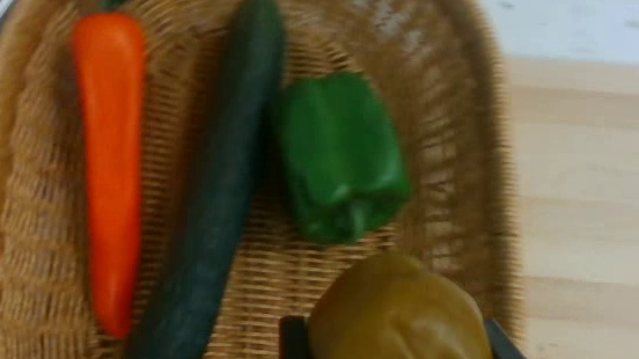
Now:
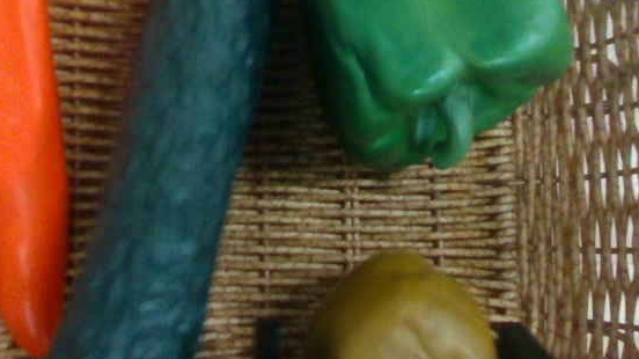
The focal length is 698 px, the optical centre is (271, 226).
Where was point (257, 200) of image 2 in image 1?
[246, 258]
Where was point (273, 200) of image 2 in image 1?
[256, 259]
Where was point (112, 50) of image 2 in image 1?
[170, 168]
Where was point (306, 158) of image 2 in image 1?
[276, 235]
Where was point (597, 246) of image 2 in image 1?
hidden
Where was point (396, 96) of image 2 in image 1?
[317, 203]
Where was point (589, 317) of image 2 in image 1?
hidden
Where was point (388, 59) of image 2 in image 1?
[312, 184]
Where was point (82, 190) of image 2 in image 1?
[146, 246]
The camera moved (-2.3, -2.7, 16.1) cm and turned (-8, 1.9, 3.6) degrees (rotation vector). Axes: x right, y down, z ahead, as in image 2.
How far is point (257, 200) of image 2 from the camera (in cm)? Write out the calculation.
Match in image 1: (246, 258)
Lens distortion: small
Without the rotation = (246, 258) rotated by (8, -1.9, -3.6) degrees = (222, 163)
Parallax in y = 163 - 200 = -37 px
Pixels from centre = 163 - 226 = -63 px
Depth = (focal length · move down - pixels from centre · move ahead) / parallax = (698 · (-2.7) - (-63) · 16.1) / (-37) = (-1884.6 - (-1014.3)) / (-37) = -870.3 / (-37) = 23.5 cm
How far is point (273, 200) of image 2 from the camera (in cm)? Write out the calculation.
Match in image 1: (256, 259)
Lens distortion: small
Without the rotation = (256, 259) rotated by (8, -1.9, -3.6) degrees = (232, 163)
Parallax in x = 232 - 273 = -41 px
Pixels from centre = 232 - 271 = -39 px
Depth = (focal length · move right - pixels from centre · move ahead) / parallax = (698 · (-2.3) - (-39) · 16.1) / (-41) = (-1605.4 - (-627.9)) / (-41) = -977.5 / (-41) = 23.8 cm
